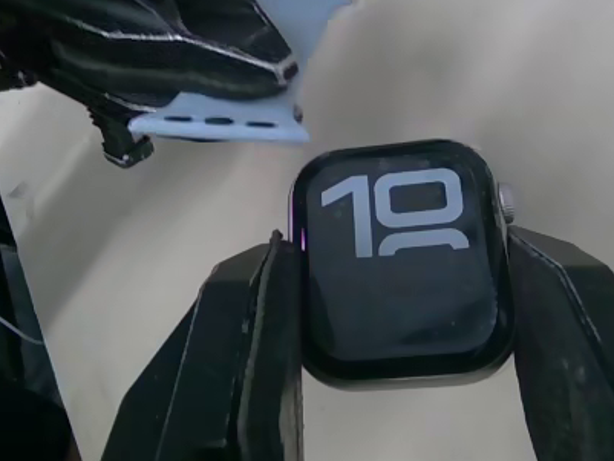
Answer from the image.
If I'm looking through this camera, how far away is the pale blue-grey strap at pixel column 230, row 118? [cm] About 10.4 cm
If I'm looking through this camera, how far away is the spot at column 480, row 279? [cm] About 8.9 cm
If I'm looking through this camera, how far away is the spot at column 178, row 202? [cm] About 24.1 cm
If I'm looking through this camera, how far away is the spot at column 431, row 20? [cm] About 18.1 cm
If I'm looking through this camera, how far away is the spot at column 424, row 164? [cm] About 10.0 cm
